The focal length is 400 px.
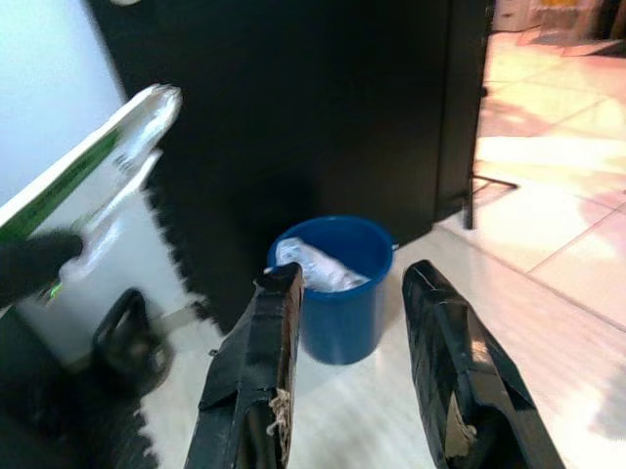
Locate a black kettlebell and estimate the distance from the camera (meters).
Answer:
(131,337), 0.892 meters

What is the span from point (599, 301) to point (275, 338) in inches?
48.02

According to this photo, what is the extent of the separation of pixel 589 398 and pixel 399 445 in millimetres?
410

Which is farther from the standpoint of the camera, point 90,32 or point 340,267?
point 340,267

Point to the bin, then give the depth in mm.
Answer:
(337, 284), 864 mm

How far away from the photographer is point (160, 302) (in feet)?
3.368

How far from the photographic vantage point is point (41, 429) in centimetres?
75.9

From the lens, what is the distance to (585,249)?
3.904 ft

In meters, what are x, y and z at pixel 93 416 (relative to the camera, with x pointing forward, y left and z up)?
(0.867, 0.478, -0.404)

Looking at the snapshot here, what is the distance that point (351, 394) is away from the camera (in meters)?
0.875

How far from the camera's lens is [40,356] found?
33.73 inches

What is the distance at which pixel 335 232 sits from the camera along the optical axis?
0.985 m

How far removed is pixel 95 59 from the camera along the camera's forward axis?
0.706 meters

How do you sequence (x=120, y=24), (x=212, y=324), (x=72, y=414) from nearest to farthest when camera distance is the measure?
(x=120, y=24) < (x=72, y=414) < (x=212, y=324)

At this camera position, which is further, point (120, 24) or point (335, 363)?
point (335, 363)

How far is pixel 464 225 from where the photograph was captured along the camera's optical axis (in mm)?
1322

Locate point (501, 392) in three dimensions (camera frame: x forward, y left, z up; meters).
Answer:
(0.062, -0.029, -0.025)

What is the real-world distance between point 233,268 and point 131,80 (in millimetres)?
461

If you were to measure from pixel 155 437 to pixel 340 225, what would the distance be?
0.621m
